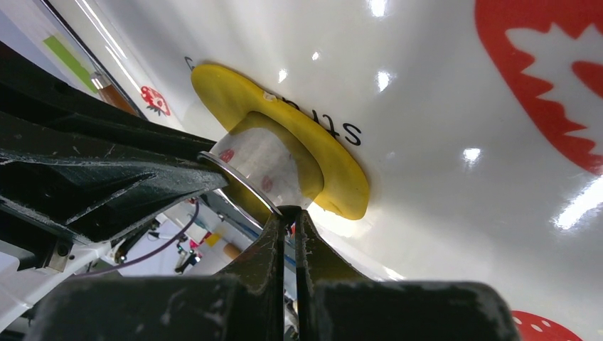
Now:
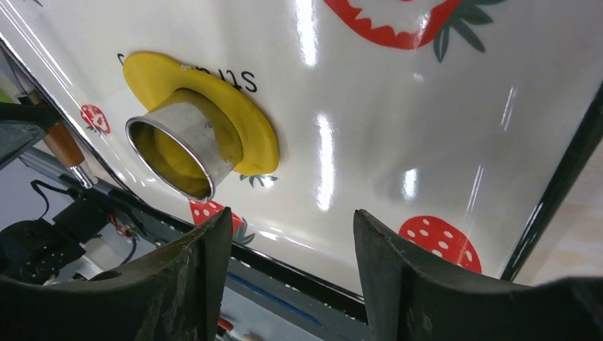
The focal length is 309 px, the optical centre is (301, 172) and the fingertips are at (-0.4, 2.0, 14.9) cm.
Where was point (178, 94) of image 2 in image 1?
[255, 118]
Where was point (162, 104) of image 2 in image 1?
[238, 129]
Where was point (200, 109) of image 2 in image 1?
[279, 138]
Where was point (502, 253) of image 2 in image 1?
out of view
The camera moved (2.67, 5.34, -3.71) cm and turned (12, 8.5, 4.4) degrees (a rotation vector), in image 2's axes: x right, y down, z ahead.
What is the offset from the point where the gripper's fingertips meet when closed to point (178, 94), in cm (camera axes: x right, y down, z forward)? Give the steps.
Same point in image 1: (255, 118)
Lens distortion: small
Corrected for the turn = (255, 118) rotated by (-12, -8.5, -4.4) degrees = (206, 188)
Disparity in y = 188 − 94 = 94 px
Pixels from centre = 188 − 172 = 16 px
Depth = (focal length × move down − pixels from centre × move ahead) / disparity = (309 × 5.34 − 16 × (-3.71)) / 94 = (1650.06 − (-59.36)) / 94 = 1709.42 / 94 = 18.2 cm
Right of the camera = (x − centre x) × depth / focal length = (178 − 301) × 18.2 / 309 = -7.2 cm
Down from the camera = (y − centre y) × depth / focal length = (94 − 172) × 18.2 / 309 = -4.6 cm
From the fingertips = (right, down, depth) − fingertips = (-7.2, -4.6, 18.2) − (-0.4, 2.0, 14.9) = (-6.8, -6.6, 3.3) cm
Between the fingers? no
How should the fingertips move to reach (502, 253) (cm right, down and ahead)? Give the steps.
Same point in image 1: out of view, so can't triangulate
Depth ≈ 14.3 cm
Right of the camera = (x − centre x) × depth / focal length = (502 − 301) × 14.3 / 309 = 9.3 cm
Down from the camera = (y − centre y) × depth / focal length = (253 − 172) × 14.3 / 309 = 3.7 cm
From the fingertips = (right, down, depth) − fingertips = (9.3, 3.7, 14.3) − (-0.4, 2.0, 14.9) = (9.7, 1.7, -0.6) cm
Between the fingers? no
